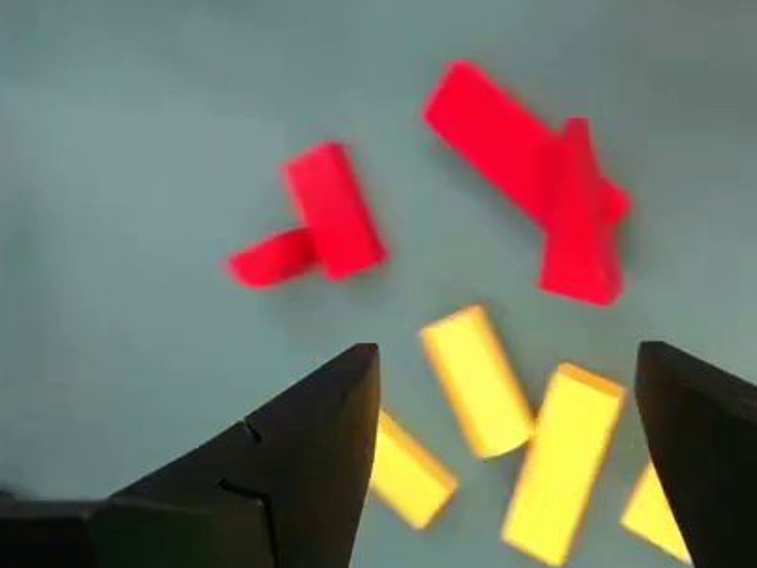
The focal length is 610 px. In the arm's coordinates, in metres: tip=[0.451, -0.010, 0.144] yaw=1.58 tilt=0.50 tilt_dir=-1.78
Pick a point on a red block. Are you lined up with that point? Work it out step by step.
Red block: at (583, 269)
Going straight down, the gripper lands at: (672, 236)
Offset right in the image ≈ -0.024 m
Offset up in the image ≈ -0.008 m
Image right, in the arm's axes = (cos(yaw), sin(yaw)) = (cos(1.58), sin(1.58)) = (-0.009, 1.000)
Image up, in the arm's axes = (-sin(yaw), cos(yaw)) = (-1.000, -0.009)
Move = offset right * image right + offset up * image up = -0.024 * (-0.009, 1.000) + (-0.008) * (-1.000, -0.009) = (0.008, -0.024) m
Goal = tip + move = (0.451, -0.010) + (0.008, -0.024) = (0.459, -0.034) m
Distance to move = sqrt(0.008^2 + (-0.024)^2) = 0.025 m
Lined up (within 0.02 m)? 0.025 >= 0.02, so no
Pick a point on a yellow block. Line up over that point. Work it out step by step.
Yellow block: at (583, 400)
Going straight down, the gripper lands at: (672, 236)
Offset right in the image ≈ -0.027 m
Offset up in the image ≈ -0.067 m
Image right, in the arm's axes = (cos(yaw), sin(yaw)) = (cos(1.58), sin(1.58)) = (-0.009, 1.000)
Image up, in the arm's axes = (-sin(yaw), cos(yaw)) = (-1.000, -0.009)
Move = offset right * image right + offset up * image up = -0.027 * (-0.009, 1.000) + (-0.067) * (-1.000, -0.009) = (0.067, -0.026) m
Goal = tip + move = (0.451, -0.010) + (0.067, -0.026) = (0.518, -0.036) m
Distance to move = sqrt(0.067^2 + (-0.026)^2) = 0.072 m
Lined up to begin with (within 0.02 m)? 0.072 >= 0.02, so no
